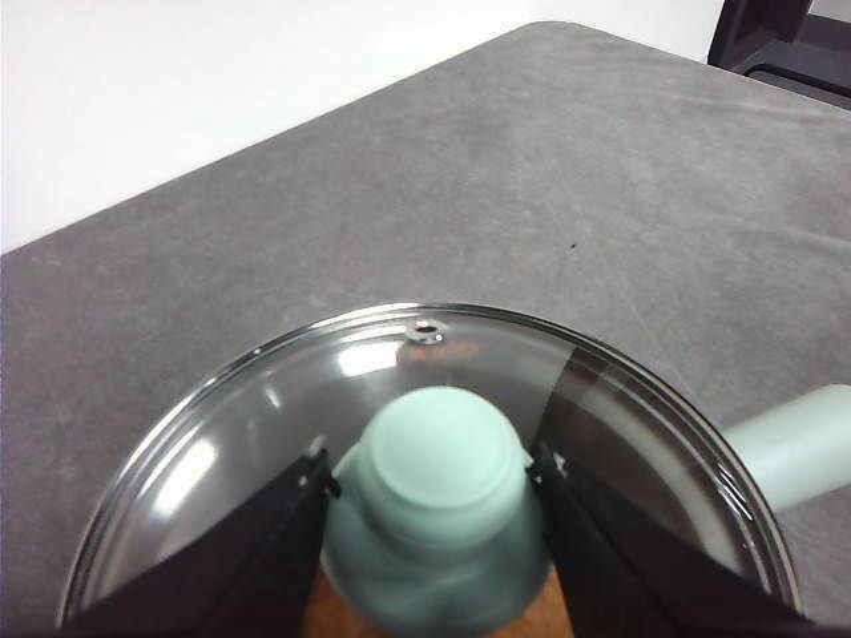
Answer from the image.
How far from the camera would you say the green knob @ (439, 491) is? A rough figure will do. Reply in plain English.
Answer:
Looking through the camera, the green knob @ (439, 491) is about 4 inches away.
